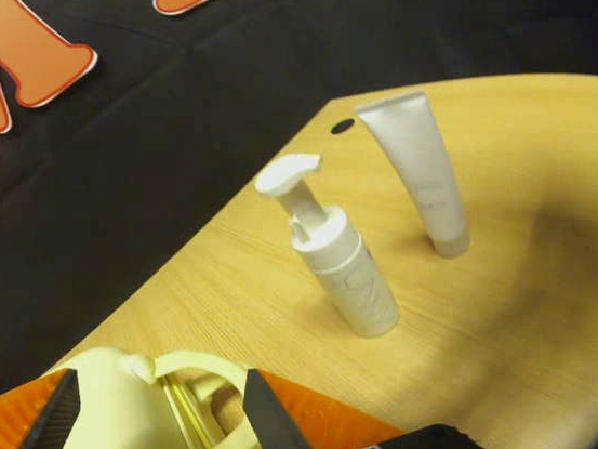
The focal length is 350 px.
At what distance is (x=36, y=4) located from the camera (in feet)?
1.173

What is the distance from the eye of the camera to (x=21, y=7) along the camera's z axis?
1.078 feet

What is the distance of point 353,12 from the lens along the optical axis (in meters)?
0.640

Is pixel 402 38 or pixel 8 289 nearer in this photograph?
pixel 8 289

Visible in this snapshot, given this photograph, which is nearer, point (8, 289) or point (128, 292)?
point (8, 289)

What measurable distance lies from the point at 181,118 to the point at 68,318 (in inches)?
20.23

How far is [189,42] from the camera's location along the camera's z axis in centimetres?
58.7

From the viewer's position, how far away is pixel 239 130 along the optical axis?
28.28 inches

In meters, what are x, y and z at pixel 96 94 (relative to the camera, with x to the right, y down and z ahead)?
(-0.336, -0.274, 0.500)

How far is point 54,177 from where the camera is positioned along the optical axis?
18.93 inches

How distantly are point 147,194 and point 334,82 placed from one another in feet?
1.651

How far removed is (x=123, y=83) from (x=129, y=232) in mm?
327

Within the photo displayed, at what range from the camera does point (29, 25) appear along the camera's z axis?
354 mm

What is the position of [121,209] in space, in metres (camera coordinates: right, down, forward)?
(-0.326, -0.034, 0.579)

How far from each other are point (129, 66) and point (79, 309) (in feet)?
1.826

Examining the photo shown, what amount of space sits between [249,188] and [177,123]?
21.3cm

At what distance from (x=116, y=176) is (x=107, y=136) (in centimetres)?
8.7

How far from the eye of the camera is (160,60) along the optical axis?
0.566 meters

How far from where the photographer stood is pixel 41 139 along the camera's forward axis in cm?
44.8

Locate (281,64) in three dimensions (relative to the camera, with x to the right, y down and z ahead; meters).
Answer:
(-0.007, -0.383, 0.677)

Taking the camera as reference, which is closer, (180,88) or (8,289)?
(8,289)
